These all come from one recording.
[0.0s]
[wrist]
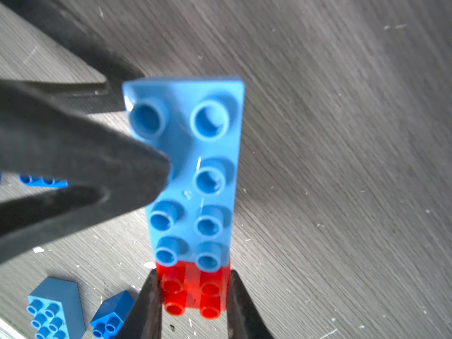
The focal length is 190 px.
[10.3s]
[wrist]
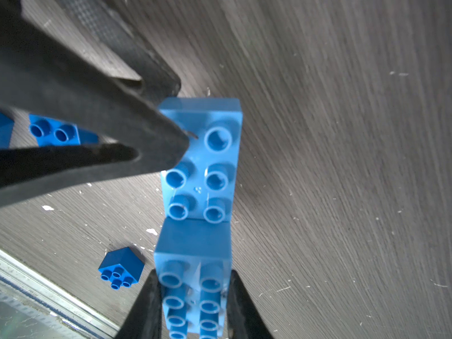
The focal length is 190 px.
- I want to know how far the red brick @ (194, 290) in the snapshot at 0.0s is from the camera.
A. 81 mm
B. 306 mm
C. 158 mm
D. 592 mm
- A. 81 mm
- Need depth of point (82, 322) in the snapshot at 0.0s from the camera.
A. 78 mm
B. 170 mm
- B. 170 mm
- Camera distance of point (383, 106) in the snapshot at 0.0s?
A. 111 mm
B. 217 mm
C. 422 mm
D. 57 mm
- A. 111 mm
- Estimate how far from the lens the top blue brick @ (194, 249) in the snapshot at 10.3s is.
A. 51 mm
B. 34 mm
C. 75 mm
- C. 75 mm
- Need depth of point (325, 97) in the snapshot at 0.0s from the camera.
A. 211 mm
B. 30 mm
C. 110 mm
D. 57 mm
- C. 110 mm
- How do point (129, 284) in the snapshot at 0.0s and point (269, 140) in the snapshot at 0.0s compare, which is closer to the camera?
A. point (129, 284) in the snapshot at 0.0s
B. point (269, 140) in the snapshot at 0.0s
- B. point (269, 140) in the snapshot at 0.0s
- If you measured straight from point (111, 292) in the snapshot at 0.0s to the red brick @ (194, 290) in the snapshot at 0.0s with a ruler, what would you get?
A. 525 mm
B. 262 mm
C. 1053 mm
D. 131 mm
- D. 131 mm
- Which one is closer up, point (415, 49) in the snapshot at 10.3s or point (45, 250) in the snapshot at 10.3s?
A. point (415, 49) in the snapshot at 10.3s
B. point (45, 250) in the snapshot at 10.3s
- A. point (415, 49) in the snapshot at 10.3s
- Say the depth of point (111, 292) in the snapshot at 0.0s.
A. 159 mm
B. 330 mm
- A. 159 mm
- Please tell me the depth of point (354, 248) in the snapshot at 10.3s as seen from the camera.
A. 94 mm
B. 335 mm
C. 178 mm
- C. 178 mm
